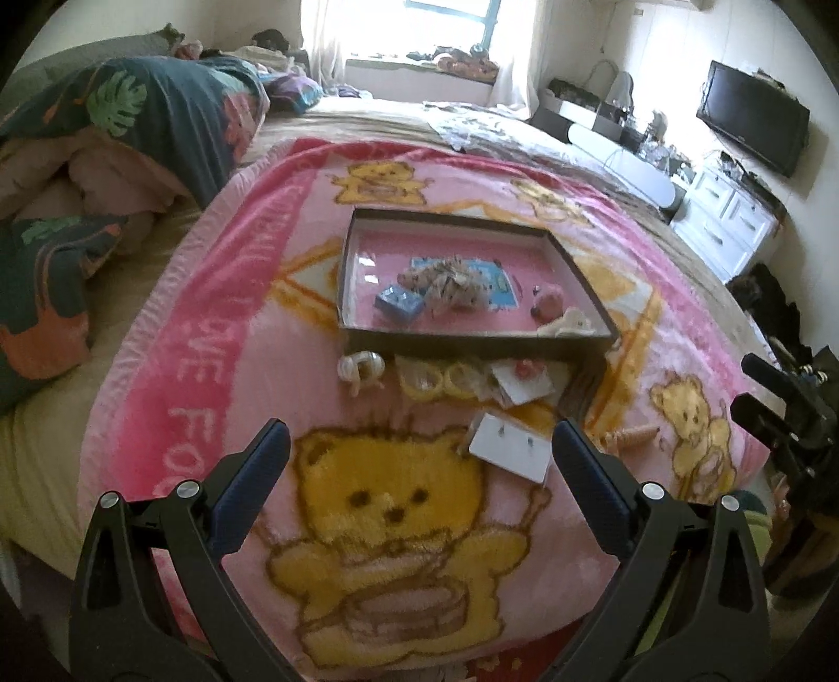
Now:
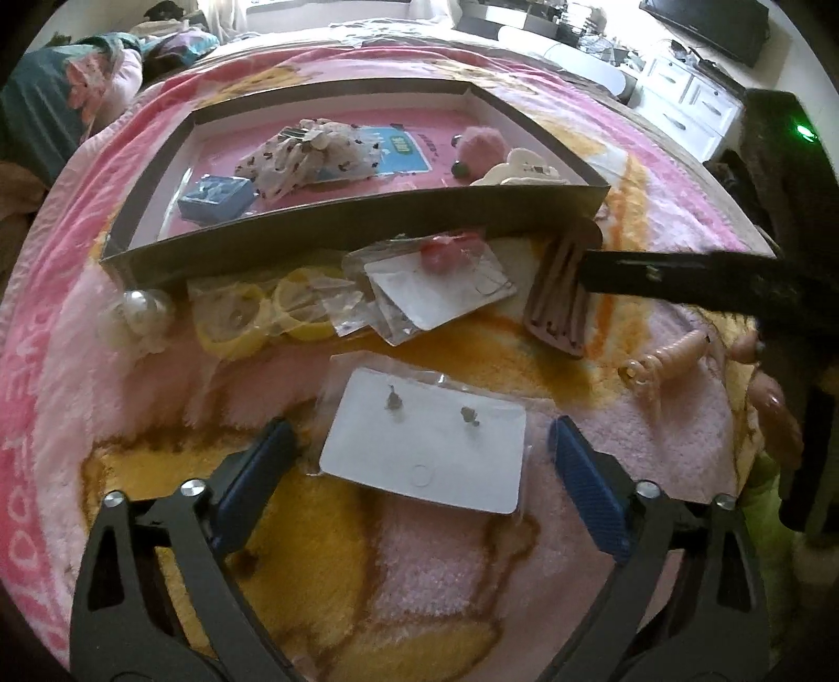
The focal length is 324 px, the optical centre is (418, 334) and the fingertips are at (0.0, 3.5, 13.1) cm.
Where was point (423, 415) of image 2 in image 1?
[512, 438]
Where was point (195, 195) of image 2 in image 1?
[389, 298]
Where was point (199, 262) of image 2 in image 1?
[399, 345]
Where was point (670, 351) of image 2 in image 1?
[630, 432]
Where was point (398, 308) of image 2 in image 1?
[506, 393]
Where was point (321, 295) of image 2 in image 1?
[470, 380]
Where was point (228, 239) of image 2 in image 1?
[422, 340]
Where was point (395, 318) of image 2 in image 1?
[505, 397]
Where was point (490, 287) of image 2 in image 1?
[544, 388]
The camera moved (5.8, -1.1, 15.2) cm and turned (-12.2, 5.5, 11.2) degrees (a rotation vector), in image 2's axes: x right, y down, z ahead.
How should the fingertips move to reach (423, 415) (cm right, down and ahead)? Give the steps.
Match in image 1: (512, 438)
Lens distortion: too large to triangulate
Depth by eye ~ 10.3 cm
Right of the camera = (x - centre x) * depth / focal length = (423 - 418) * 10.3 / 324 = 0.2 cm
Down from the camera = (y - centre y) * depth / focal length = (415 - 334) * 10.3 / 324 = 2.6 cm
From the fingertips = (right, down, depth) - fingertips = (0.2, 2.6, 10.3) - (0.0, 3.5, 13.1) = (0.2, -0.9, -2.8) cm
Would the fingertips close on that exact spot? maybe
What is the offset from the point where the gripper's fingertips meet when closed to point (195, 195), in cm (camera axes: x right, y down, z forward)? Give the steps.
Match in image 1: (389, 298)
Lens distortion: too large to triangulate
Depth by eye ~ 13.9 cm
Right of the camera ~ -12.7 cm
Down from the camera ~ -7.9 cm
From the fingertips = (right, down, depth) - fingertips = (-12.7, -7.9, 13.9) - (0.0, 3.5, 13.1) = (-12.7, -11.4, 0.8) cm
Would the fingertips close on that exact spot? no
